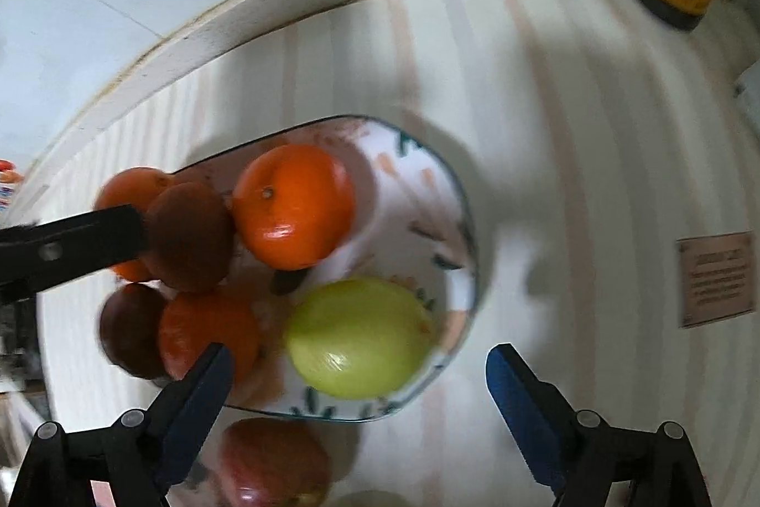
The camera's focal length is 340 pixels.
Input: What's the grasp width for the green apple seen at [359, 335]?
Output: 53 mm
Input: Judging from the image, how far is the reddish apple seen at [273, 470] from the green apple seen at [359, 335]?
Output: 89 mm
